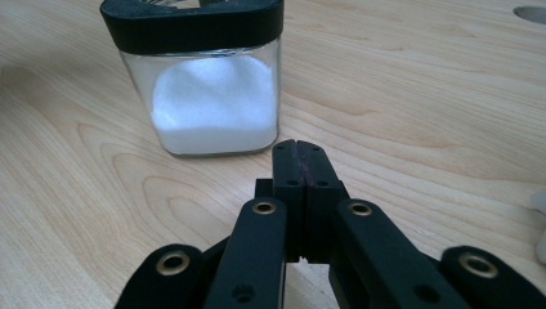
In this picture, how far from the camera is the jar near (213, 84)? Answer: About 13.1 cm
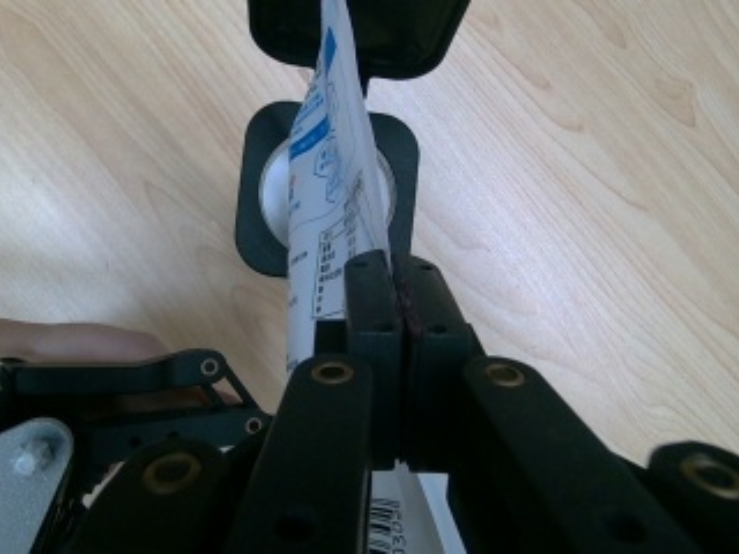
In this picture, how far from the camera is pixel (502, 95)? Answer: About 30.8 cm
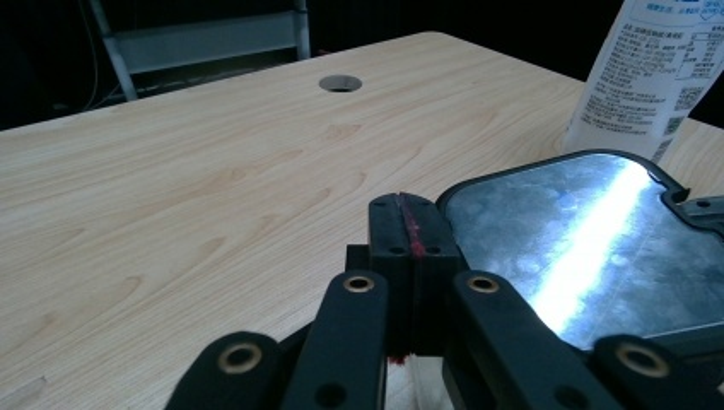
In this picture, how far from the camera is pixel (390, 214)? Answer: About 10.4 cm
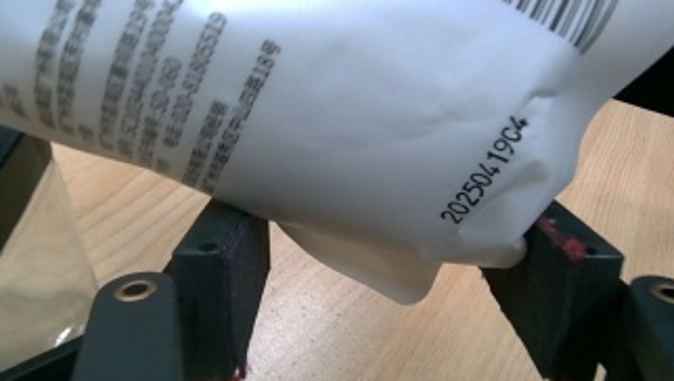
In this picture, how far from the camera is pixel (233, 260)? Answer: About 7.2 cm
